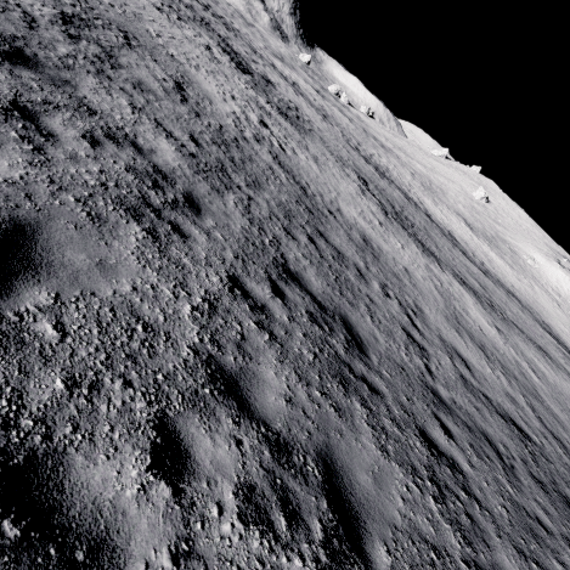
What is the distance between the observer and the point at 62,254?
13.9 feet

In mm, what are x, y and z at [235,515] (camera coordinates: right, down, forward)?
(-400, 1877, 3152)

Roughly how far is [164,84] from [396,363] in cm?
1124

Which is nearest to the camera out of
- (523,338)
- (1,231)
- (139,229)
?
(1,231)

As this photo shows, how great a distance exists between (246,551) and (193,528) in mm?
466

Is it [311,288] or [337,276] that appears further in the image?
[337,276]

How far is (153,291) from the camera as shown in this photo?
186 inches

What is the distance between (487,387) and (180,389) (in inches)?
416

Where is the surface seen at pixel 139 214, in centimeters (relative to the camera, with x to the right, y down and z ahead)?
(-218, -106, 593)

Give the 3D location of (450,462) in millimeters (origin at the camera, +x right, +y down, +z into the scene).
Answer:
(2747, 2938, 6309)

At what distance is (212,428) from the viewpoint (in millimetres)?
3691

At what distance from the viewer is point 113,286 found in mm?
4353

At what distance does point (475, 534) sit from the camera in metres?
5.16

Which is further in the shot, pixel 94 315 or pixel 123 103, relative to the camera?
pixel 123 103

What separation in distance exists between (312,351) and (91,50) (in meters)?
10.2

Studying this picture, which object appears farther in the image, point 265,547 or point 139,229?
point 139,229

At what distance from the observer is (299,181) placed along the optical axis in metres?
14.9

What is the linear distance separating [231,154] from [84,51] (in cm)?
439

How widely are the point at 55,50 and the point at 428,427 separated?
1120 cm

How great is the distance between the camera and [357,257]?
12.6 m

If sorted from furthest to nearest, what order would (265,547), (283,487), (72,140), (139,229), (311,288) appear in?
(311,288)
(72,140)
(139,229)
(283,487)
(265,547)

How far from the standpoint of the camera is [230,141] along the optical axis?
42.2 feet

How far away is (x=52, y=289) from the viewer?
377cm
